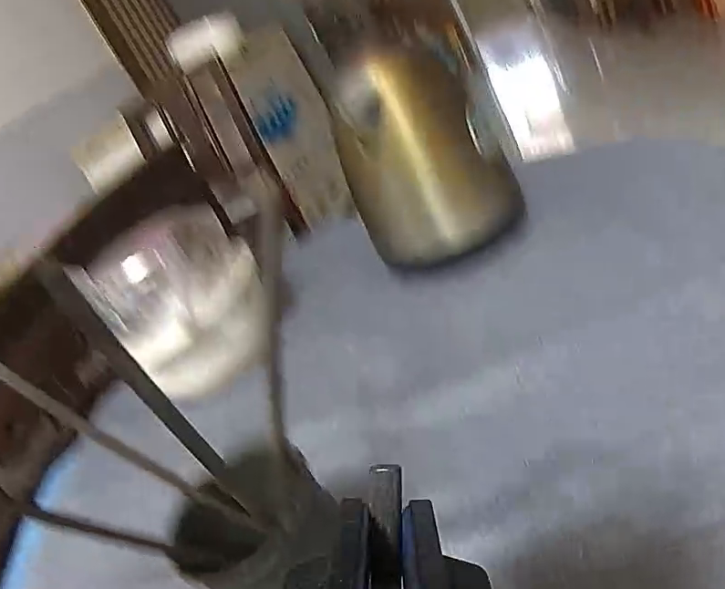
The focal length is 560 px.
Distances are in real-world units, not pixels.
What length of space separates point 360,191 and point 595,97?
2.406 meters

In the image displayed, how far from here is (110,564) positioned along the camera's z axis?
1.284 ft

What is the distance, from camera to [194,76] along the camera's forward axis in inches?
60.57

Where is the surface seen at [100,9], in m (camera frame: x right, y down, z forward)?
(-1.231, -1.391, 2.212)

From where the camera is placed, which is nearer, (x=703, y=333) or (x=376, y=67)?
(x=703, y=333)

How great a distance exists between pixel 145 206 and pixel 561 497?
2.523 ft

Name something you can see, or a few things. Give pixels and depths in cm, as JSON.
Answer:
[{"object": "grey cloth", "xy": [689, 453], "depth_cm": 25.0}]

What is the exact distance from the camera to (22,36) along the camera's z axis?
1.781m

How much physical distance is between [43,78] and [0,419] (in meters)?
1.868

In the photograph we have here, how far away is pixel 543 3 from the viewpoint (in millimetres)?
4178

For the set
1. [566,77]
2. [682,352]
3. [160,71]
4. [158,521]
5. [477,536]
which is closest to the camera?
[477,536]

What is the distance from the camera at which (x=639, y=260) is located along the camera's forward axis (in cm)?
39.6

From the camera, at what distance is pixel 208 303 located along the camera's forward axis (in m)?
0.495

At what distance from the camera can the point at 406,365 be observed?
0.427m

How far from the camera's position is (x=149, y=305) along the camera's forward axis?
482mm

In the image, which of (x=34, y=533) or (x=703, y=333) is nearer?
(x=703, y=333)

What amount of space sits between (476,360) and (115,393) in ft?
1.538

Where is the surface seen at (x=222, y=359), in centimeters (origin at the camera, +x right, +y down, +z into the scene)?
(-13.4, 6.1, 52.3)
